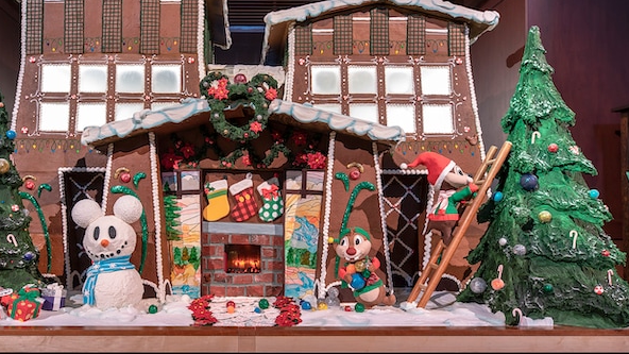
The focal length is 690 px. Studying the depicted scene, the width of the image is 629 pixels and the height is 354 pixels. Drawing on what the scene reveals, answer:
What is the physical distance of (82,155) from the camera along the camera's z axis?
6.28 meters

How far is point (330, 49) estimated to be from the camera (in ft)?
22.3

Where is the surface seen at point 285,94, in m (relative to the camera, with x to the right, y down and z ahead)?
(-0.29, -0.81, 6.70)

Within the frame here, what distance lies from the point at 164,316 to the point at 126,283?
1.24ft

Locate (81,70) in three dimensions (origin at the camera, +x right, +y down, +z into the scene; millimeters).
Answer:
(-2231, -1016, 6443)

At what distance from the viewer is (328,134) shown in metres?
5.97

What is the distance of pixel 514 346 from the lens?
474cm

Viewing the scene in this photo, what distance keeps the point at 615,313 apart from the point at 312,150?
261cm

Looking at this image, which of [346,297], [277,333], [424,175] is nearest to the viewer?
[277,333]

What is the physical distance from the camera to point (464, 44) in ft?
22.6

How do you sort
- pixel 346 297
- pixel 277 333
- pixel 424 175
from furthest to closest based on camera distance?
pixel 424 175, pixel 346 297, pixel 277 333

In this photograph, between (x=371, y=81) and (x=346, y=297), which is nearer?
(x=346, y=297)

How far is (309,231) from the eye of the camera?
236 inches

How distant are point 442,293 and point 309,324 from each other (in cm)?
173

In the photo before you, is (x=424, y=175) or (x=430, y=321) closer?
(x=430, y=321)

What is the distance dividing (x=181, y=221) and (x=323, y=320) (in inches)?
65.7

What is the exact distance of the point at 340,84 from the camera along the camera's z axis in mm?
6725

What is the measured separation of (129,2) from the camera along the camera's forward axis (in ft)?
21.4

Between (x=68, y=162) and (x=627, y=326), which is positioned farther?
(x=68, y=162)

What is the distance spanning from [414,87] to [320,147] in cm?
133

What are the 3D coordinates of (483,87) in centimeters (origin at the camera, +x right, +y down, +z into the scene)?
(202, -107, 842)

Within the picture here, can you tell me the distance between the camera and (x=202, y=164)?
5996 millimetres

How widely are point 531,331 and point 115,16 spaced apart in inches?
180
